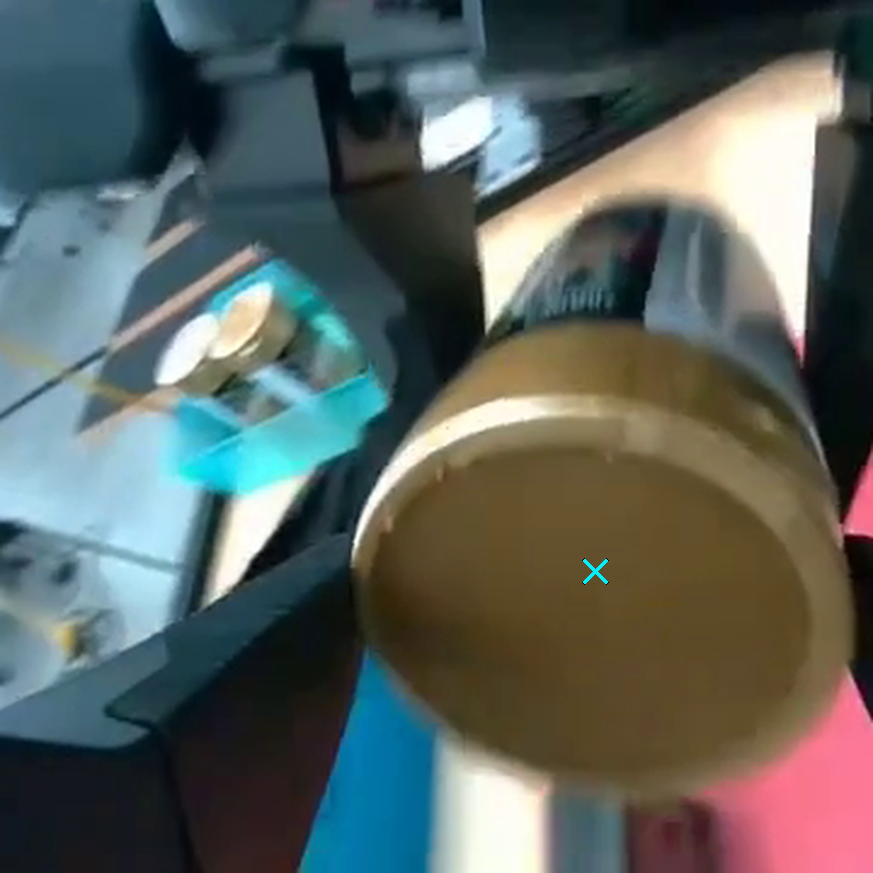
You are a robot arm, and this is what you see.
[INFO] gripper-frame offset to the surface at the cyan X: Left by 0.3 cm, up by 1.3 cm and back by 2.2 cm
